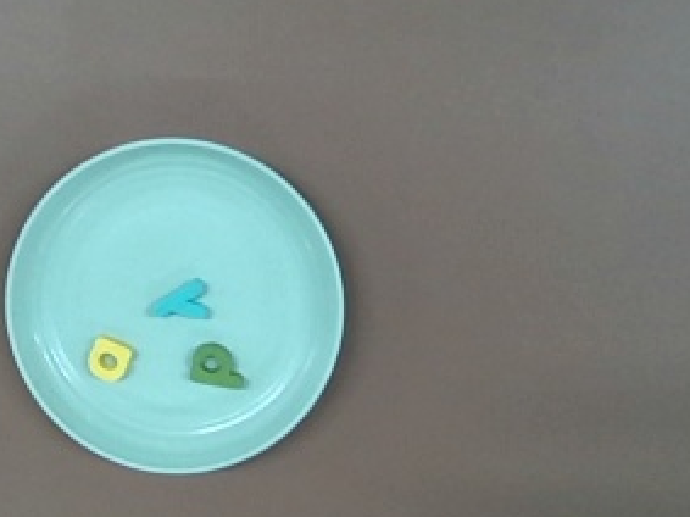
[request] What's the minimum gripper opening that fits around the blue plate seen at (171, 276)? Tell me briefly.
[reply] Roughly 19.8 cm.
